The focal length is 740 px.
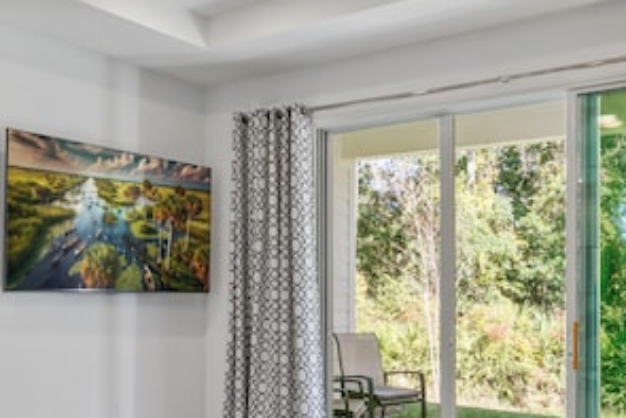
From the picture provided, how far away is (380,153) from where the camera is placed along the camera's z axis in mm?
4763

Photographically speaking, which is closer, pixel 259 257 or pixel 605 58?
pixel 605 58

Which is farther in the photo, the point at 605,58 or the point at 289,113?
the point at 289,113

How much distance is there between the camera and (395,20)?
4.02m

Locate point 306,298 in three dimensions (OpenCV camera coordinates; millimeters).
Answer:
(-43, 581, 4706)

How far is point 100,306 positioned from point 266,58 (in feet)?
6.11

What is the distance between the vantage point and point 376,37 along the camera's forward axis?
4.32m

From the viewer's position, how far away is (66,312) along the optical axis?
434 cm

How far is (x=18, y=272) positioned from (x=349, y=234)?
2.03 metres

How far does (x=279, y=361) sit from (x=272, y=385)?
16 centimetres

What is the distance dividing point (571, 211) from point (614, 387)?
93cm

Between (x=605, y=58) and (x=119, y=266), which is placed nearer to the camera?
(x=605, y=58)

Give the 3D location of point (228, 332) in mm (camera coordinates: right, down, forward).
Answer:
(-590, 858, 5025)

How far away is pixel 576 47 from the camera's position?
3.89 meters

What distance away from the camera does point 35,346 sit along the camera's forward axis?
163 inches

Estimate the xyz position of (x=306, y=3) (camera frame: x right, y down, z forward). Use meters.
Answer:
(-0.04, -1.09, 4.12)

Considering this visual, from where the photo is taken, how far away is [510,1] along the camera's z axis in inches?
148

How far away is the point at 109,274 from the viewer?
14.5ft

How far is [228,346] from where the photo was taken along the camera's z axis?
4.99 metres

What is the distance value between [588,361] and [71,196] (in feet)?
9.86

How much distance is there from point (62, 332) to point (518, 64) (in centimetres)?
300
